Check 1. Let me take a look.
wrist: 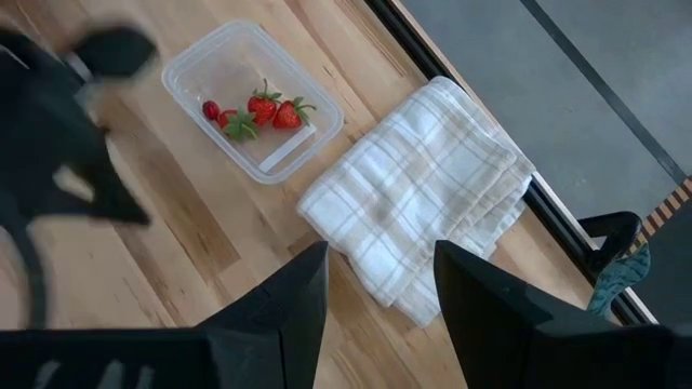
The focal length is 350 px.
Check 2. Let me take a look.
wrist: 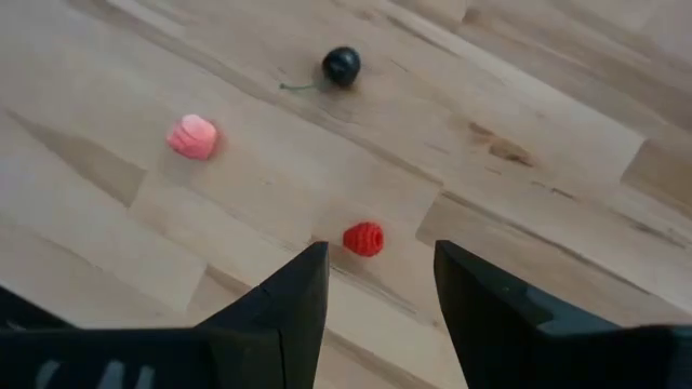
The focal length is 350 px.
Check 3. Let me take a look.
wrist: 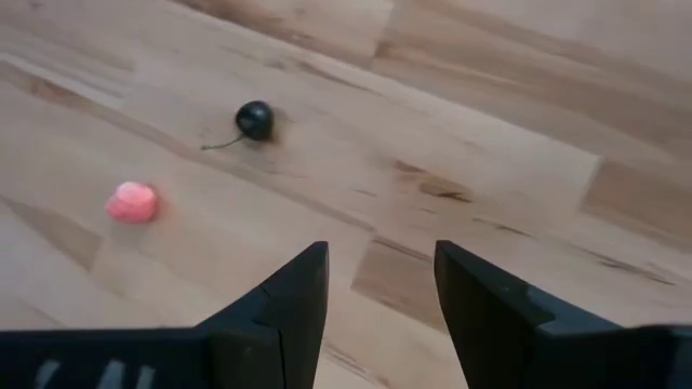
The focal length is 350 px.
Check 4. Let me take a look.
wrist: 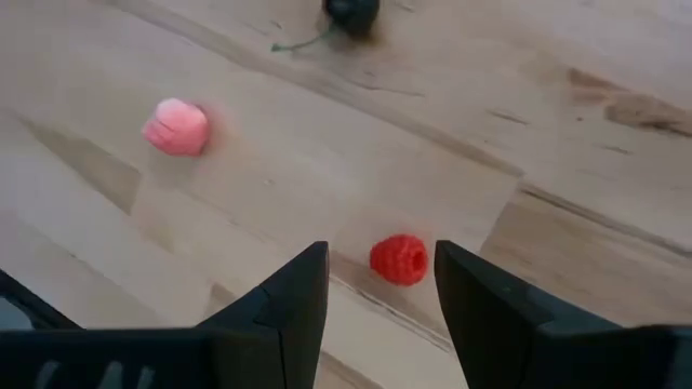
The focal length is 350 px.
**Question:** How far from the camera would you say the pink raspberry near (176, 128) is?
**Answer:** 18cm

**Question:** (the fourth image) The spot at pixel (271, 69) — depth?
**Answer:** 18cm

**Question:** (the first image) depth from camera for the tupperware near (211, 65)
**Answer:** 41cm

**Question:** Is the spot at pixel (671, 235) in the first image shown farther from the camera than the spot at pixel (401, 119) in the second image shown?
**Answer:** Yes

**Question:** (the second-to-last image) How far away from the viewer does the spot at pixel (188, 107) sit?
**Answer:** 25cm

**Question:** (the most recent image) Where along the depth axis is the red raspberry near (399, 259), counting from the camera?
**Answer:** 16cm

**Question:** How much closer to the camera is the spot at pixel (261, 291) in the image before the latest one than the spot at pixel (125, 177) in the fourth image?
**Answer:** 14cm

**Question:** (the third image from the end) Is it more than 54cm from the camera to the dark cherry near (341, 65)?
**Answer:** No

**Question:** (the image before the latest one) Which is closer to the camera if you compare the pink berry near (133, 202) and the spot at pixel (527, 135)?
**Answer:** The spot at pixel (527, 135)

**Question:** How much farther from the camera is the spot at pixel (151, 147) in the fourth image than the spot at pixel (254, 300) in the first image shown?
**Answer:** 14cm

